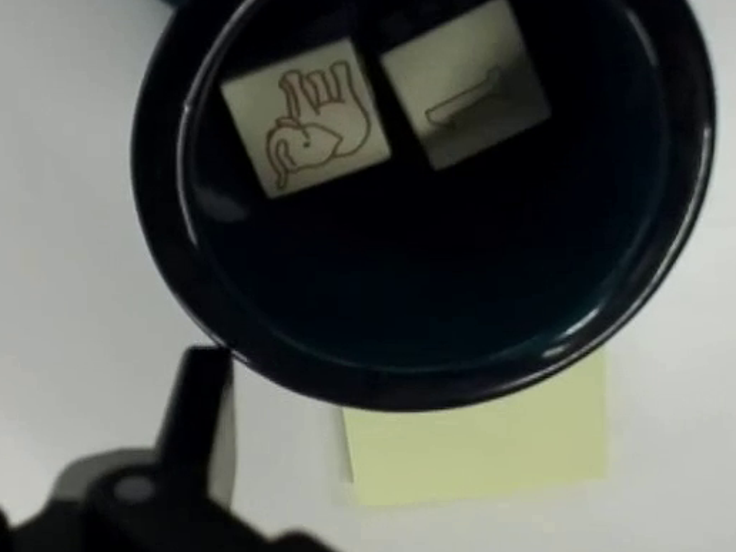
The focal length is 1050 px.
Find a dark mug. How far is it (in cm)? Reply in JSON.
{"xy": [425, 124], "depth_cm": 23.8}
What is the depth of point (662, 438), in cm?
33.5
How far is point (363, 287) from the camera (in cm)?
23.2
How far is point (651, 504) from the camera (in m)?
0.348
